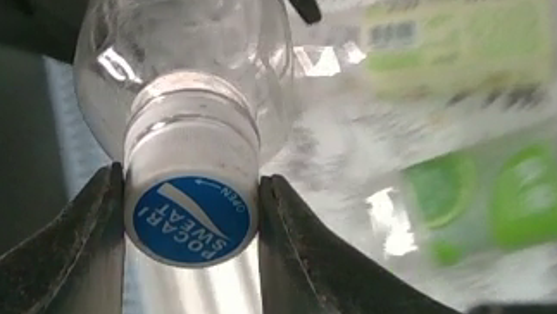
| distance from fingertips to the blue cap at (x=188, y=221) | 17 millimeters |
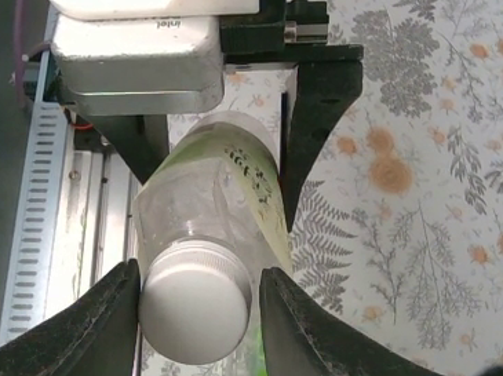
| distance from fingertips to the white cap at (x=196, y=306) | 11 millimeters |
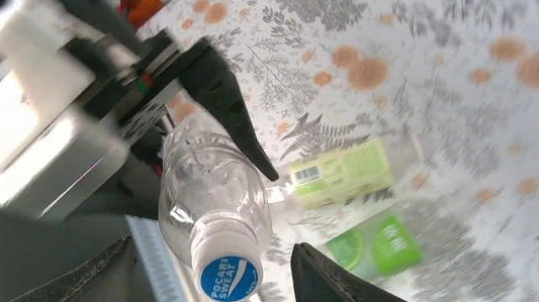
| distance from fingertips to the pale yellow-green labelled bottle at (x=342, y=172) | 296 millimeters |
